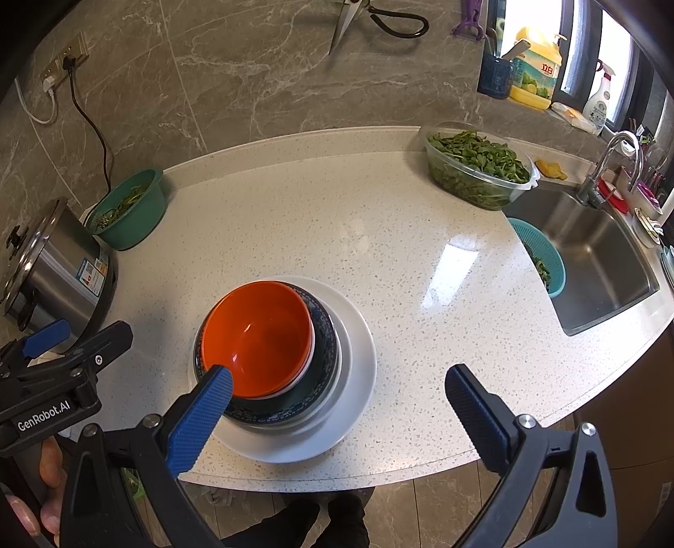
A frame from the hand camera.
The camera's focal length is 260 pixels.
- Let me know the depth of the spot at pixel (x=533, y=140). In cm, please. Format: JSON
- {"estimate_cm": 45.0}
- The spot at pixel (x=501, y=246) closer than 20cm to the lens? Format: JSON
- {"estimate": false}
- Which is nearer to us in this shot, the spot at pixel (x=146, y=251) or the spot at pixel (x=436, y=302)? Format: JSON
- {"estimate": "spot at pixel (x=436, y=302)"}
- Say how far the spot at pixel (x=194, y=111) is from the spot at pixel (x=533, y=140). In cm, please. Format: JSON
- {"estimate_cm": 81.7}
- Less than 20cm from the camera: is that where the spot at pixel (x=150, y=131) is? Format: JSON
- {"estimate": false}
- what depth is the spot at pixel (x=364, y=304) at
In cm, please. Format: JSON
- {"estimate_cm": 33.0}
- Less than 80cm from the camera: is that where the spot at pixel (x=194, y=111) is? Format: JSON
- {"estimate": true}
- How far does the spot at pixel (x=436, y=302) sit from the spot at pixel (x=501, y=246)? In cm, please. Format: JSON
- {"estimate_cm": 17.2}
